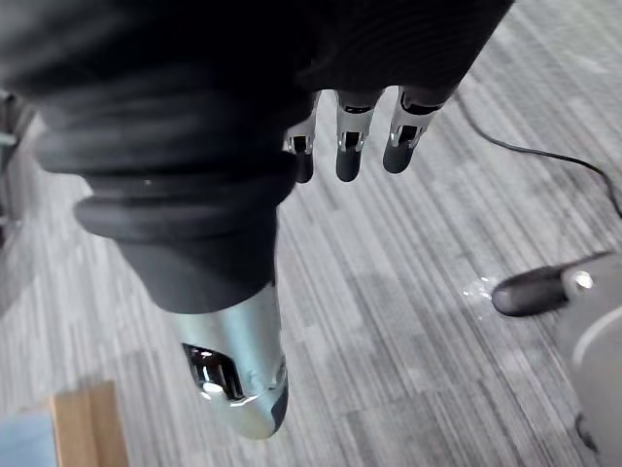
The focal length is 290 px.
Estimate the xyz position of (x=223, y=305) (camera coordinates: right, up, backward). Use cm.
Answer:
(-1.8, -1.3, -6.3)

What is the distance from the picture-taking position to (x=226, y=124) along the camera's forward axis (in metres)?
0.049

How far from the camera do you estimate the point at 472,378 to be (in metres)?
0.550

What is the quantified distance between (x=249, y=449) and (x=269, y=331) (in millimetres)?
916

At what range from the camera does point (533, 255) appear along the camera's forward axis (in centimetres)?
52.8

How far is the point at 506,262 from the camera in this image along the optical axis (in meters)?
0.545

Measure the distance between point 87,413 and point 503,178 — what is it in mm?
1429

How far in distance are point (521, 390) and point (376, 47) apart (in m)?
0.654

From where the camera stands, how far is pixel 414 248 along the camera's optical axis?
61.8 centimetres

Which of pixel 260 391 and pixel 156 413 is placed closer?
pixel 260 391

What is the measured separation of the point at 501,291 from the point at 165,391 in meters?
1.063

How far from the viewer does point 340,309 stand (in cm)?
69.1

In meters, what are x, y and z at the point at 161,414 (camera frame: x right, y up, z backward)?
(-0.501, -0.603, -1.030)

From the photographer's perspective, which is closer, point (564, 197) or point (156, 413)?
point (564, 197)

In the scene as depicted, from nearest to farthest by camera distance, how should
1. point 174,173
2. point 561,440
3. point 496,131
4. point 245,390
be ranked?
point 174,173 → point 245,390 → point 561,440 → point 496,131

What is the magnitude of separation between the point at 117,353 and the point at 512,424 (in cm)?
133.9

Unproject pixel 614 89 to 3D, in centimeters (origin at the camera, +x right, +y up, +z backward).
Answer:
(55.1, 27.4, -50.4)

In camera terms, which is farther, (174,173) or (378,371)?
(378,371)

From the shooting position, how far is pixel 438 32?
0.066 metres

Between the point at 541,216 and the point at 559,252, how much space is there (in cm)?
6.9

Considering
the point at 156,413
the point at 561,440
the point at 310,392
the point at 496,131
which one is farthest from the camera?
the point at 156,413

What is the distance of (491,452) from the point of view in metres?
0.527

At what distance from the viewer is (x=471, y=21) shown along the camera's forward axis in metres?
0.066
